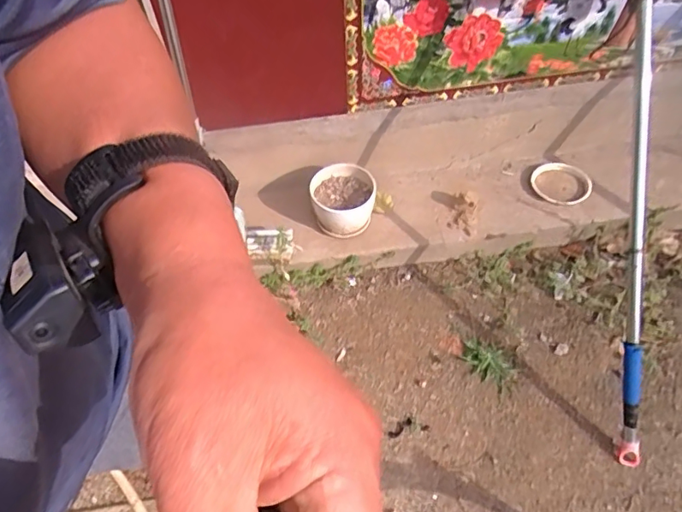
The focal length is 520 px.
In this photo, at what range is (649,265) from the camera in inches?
50.76

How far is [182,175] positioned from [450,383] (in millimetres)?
1080

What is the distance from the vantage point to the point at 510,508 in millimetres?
1046

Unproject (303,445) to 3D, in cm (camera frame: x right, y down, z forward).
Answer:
(-1.1, 5.7, 15.4)

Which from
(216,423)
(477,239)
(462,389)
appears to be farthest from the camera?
(477,239)

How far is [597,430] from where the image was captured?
109.9 cm

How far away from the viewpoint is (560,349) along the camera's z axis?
120.8cm

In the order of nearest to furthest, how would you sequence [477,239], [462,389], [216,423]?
[216,423] → [462,389] → [477,239]

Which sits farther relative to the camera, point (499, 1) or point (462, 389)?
point (462, 389)

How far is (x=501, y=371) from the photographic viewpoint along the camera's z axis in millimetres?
1202

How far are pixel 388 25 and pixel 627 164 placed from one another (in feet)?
2.255

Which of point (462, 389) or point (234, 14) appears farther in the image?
point (234, 14)

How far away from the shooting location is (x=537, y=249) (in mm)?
1357

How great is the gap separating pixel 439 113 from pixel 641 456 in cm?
88.1

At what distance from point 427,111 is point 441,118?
0.048m

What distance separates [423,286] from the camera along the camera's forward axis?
1.360 m

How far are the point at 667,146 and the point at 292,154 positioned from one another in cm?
96.0

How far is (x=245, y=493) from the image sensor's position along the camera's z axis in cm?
14.6

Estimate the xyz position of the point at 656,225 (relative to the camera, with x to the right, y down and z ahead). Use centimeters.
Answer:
(75.3, -7.3, 127.3)

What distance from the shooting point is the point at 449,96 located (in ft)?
4.193

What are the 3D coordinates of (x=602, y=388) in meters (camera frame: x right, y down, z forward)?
(0.570, 0.289, 1.156)

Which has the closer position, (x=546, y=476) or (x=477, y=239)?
(x=546, y=476)

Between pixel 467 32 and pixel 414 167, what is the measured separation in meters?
0.406
